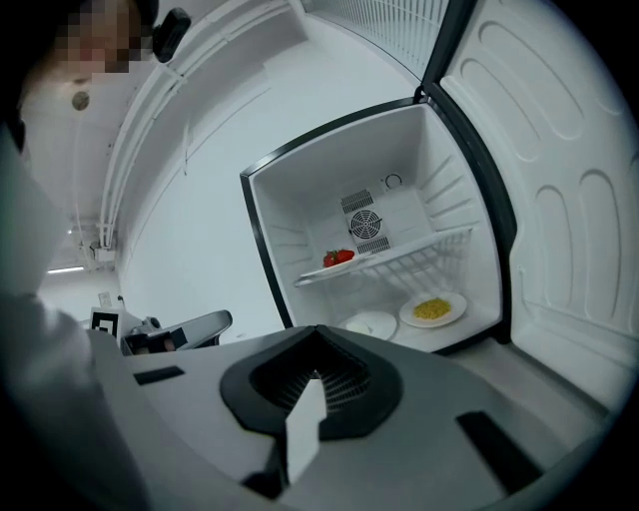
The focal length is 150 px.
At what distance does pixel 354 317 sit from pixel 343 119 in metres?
0.464

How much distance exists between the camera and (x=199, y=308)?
2.929 feet

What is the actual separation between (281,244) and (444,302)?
1.279 feet

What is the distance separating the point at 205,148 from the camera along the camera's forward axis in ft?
2.764

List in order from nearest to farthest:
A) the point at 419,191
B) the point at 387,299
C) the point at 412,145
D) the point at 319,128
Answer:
the point at 319,128, the point at 412,145, the point at 419,191, the point at 387,299

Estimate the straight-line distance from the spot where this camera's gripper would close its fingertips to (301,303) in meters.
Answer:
0.199

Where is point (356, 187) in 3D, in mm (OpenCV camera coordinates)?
(110, -195, 413)

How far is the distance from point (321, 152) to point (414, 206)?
0.290m

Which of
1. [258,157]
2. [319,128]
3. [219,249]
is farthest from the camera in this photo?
[219,249]

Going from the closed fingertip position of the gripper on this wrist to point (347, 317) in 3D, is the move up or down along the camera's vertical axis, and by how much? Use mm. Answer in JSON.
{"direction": "down", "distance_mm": 144}

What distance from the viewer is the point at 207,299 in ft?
2.800

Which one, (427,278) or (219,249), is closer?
(427,278)

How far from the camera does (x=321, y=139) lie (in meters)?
0.230

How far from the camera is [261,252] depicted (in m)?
0.272

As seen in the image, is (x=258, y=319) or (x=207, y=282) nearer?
(x=258, y=319)

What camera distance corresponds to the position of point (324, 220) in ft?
1.463

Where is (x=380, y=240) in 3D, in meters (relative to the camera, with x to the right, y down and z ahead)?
(0.172, -0.039, 0.403)

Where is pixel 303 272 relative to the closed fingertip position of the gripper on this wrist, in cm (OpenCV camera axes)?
(-3.1, -0.8, 24.7)

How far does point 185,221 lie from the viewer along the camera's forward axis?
2.999 ft

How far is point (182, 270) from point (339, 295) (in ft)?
4.103

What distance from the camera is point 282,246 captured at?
1.004 feet

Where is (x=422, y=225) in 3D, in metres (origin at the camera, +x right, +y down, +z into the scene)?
(0.286, -0.080, 0.366)

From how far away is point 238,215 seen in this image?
2.406 ft

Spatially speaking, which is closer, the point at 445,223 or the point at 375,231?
the point at 445,223

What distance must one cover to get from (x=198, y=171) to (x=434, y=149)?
1361 mm

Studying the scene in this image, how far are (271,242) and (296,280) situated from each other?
0.097m

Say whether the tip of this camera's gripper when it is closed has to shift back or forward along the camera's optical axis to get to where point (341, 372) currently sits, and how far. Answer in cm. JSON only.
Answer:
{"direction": "back", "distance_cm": 3.2}
